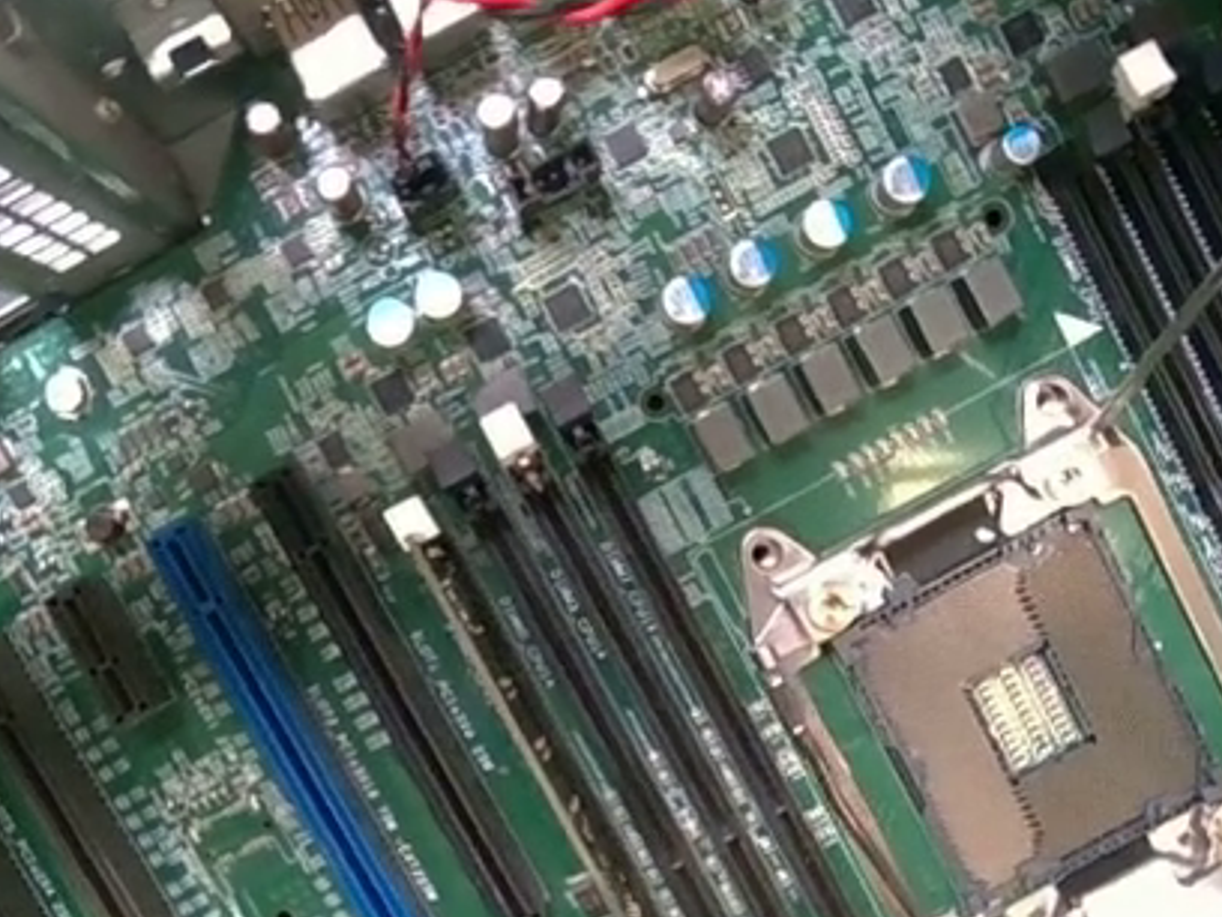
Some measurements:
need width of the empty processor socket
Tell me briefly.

The empty processor socket has a width of 4.9 cm.

